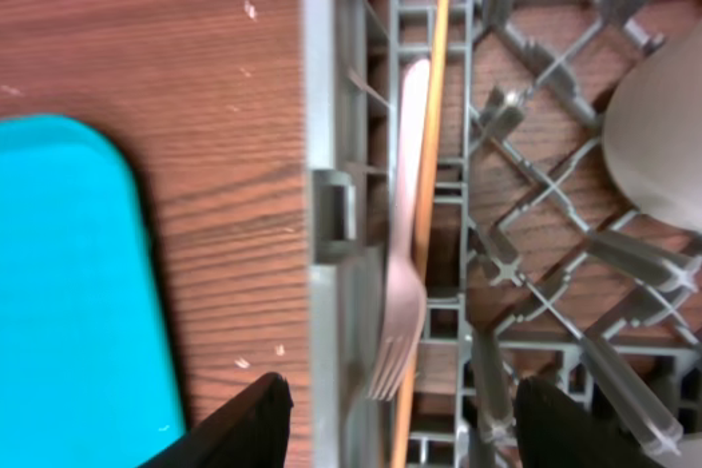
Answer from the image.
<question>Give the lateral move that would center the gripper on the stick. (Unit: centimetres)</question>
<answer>1.6 cm to the right</answer>
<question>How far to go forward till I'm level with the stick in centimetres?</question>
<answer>about 13.9 cm</answer>
